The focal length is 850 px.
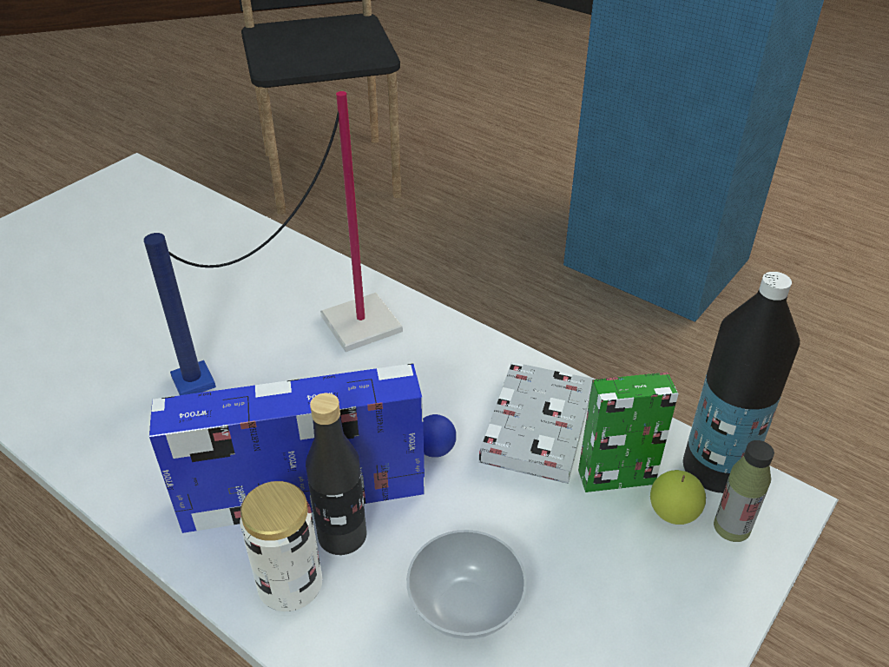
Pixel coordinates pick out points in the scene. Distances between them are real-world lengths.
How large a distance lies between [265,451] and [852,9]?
4084 mm

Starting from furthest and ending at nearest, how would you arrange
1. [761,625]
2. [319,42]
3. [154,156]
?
1. [154,156]
2. [319,42]
3. [761,625]

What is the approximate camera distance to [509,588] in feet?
3.182

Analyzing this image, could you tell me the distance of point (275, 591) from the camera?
3.073 feet

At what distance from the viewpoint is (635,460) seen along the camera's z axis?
1065 mm

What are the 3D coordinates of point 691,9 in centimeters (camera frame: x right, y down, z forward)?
(54.3, -71.2, 187.4)

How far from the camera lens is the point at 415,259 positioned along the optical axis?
2.553 meters

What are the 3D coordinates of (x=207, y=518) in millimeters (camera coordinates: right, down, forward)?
(-289, 225, 1039)

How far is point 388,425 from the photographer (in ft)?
3.262

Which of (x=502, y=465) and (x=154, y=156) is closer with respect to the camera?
(x=502, y=465)

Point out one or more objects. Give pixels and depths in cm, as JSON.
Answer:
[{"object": "ball", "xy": [437, 435], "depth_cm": 110.2}, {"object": "bottle", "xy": [334, 481], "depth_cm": 93.4}]

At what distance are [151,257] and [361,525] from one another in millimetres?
429

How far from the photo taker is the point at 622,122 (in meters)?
2.139

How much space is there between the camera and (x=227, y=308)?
1.373 metres

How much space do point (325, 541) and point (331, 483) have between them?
4.60 inches

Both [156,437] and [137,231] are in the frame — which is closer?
[156,437]

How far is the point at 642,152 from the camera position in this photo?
2147 mm

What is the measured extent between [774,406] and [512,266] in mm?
1562
